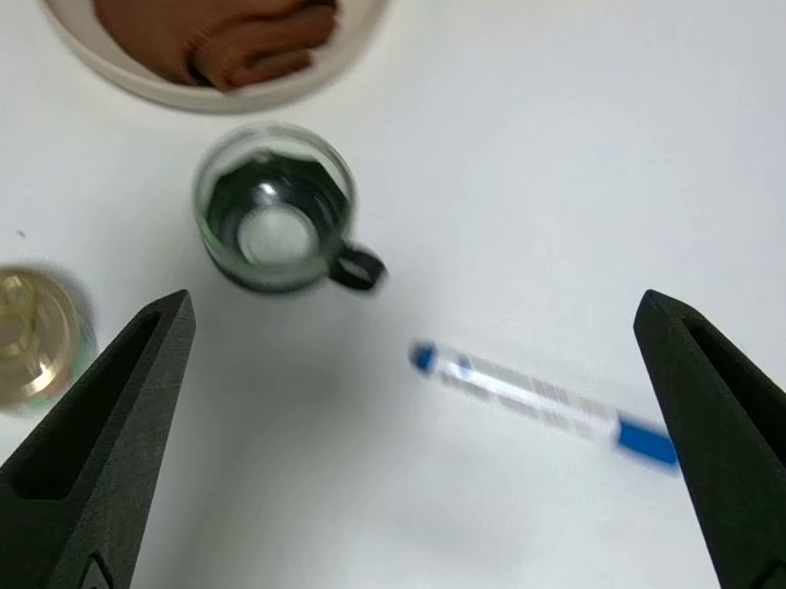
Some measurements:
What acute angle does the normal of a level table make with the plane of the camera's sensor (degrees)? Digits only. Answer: 66
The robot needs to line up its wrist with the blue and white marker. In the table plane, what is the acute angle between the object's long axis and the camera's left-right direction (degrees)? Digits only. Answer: 19
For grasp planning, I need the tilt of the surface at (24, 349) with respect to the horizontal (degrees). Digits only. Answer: 1
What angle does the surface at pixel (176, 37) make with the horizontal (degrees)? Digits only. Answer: 22
